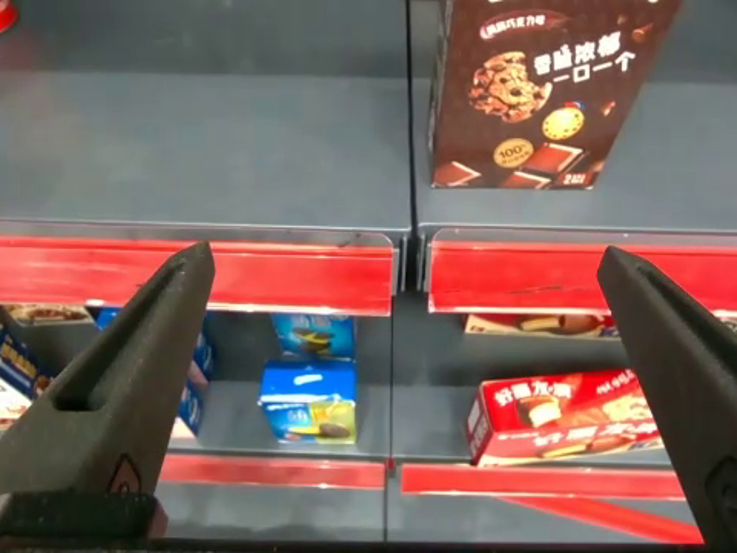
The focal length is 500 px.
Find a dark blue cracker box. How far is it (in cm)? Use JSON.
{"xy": [306, 401], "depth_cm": 48.5}
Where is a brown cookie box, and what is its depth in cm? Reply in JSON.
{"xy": [545, 60], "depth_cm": 20.5}
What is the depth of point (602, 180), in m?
0.269
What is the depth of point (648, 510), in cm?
83.2
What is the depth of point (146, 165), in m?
0.281
